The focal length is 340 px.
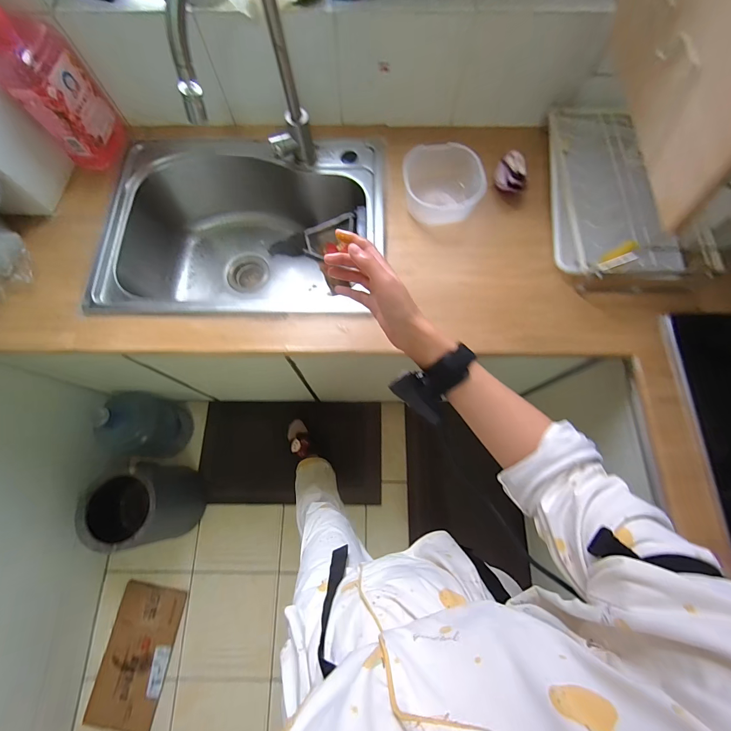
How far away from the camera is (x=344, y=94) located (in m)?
0.728

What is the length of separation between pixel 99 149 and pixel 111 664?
57.28 inches

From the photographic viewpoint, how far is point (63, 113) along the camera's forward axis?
0.629m

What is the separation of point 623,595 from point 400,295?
287 millimetres

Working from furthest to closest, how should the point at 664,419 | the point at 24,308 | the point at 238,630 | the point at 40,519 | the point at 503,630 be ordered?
the point at 238,630, the point at 40,519, the point at 24,308, the point at 664,419, the point at 503,630

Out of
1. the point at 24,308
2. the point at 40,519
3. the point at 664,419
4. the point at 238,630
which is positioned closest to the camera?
the point at 664,419

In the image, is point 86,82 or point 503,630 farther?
point 86,82

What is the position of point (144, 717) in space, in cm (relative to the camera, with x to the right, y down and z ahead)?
(-67.2, 106.9, 103.0)

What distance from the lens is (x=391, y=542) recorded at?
1.191m

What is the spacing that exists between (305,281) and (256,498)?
0.818 metres

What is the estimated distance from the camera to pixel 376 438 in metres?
1.287

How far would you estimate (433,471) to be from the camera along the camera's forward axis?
1187 millimetres

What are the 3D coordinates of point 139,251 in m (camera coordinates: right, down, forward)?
(-0.500, -0.252, 0.748)

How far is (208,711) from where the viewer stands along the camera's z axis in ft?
3.431

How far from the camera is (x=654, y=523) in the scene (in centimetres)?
25.6

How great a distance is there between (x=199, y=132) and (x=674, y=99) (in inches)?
34.38

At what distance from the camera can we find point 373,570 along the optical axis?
46.4 centimetres

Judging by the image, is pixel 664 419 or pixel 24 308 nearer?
pixel 664 419

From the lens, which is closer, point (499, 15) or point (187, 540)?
point (499, 15)

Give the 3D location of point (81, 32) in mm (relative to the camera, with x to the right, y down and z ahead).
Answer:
(-537, -628, 640)

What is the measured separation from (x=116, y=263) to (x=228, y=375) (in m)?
0.589

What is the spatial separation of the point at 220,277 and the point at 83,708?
138.6 centimetres

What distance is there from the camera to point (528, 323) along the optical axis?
0.635 metres
